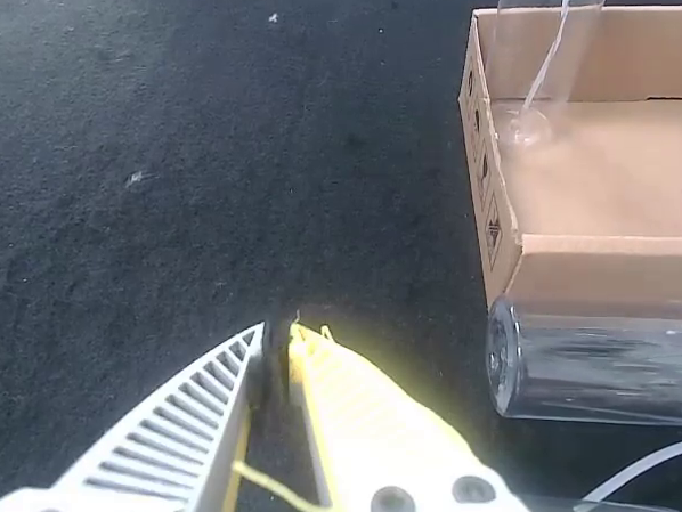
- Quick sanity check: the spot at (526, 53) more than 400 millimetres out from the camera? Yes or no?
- no
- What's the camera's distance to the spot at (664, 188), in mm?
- 261 millimetres.
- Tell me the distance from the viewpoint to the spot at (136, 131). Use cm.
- Its depth is about 30.1 centimetres.
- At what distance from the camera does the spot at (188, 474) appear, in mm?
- It's roughly 85 millimetres from the lens.
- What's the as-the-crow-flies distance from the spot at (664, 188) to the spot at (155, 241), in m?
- That's roughly 0.250 metres.
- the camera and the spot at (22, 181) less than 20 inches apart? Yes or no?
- yes
